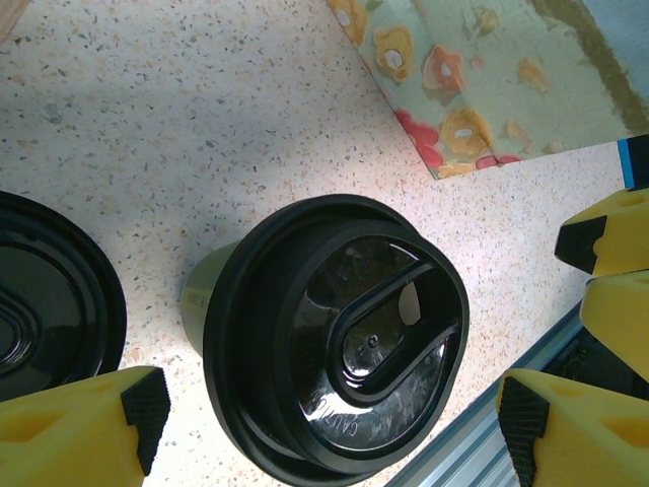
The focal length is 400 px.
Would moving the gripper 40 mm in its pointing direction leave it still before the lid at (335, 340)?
no
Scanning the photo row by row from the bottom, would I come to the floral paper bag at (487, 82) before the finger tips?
no
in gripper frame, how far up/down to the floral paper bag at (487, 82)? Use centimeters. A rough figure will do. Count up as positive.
5
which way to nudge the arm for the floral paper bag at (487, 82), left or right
right
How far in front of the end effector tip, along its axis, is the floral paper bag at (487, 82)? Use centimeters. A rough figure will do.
19
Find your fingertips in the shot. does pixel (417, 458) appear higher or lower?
lower
